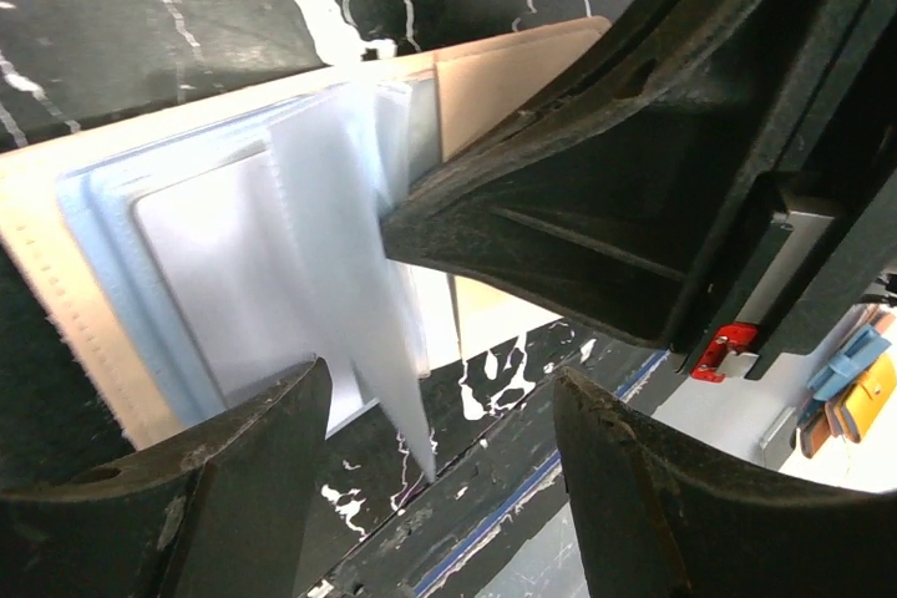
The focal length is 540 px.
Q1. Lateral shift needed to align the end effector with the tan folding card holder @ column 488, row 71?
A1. About 0.6 inches right.

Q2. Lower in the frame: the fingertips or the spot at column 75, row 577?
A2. In the frame, the spot at column 75, row 577 appears lower than the fingertips.

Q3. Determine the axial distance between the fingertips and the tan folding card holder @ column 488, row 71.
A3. Around 2.3 inches to go.

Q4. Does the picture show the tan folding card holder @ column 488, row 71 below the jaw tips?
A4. No.

